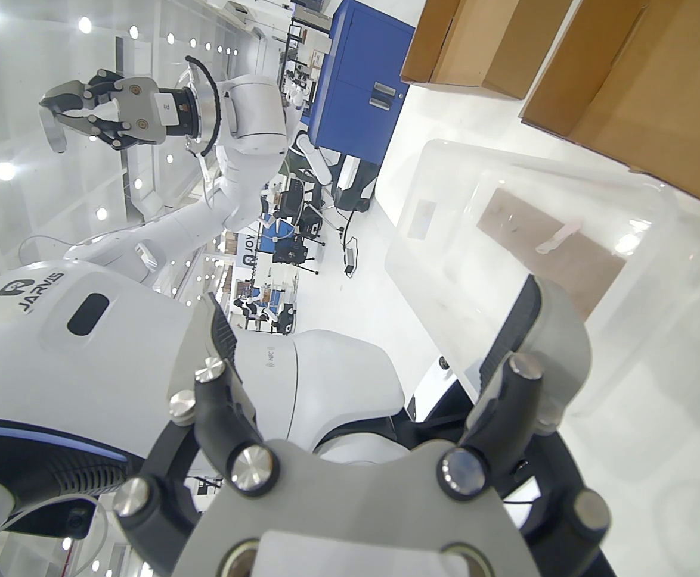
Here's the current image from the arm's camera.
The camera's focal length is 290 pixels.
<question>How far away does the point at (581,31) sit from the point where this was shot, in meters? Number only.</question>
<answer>0.218</answer>
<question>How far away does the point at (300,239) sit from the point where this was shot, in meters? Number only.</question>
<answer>3.613</answer>
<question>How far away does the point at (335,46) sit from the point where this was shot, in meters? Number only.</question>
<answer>1.183</answer>
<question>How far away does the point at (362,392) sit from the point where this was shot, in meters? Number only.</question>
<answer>0.459</answer>
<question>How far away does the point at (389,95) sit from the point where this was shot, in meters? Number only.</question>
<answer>1.312</answer>
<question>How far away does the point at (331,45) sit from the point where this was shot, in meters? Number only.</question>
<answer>1.267</answer>
